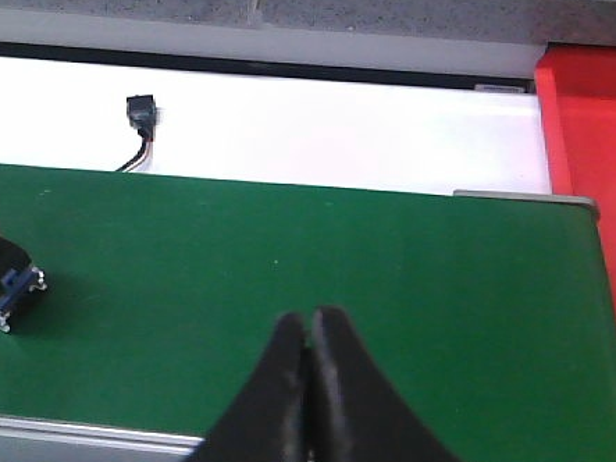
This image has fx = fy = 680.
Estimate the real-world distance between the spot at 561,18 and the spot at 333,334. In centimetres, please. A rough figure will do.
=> 44 centimetres
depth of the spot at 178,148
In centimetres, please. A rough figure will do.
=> 51 centimetres
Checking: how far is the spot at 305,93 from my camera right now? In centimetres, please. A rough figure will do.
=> 54 centimetres
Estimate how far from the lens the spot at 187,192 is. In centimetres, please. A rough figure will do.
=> 39 centimetres
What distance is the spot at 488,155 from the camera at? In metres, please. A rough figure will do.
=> 0.50 metres
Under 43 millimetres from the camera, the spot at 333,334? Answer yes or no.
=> no
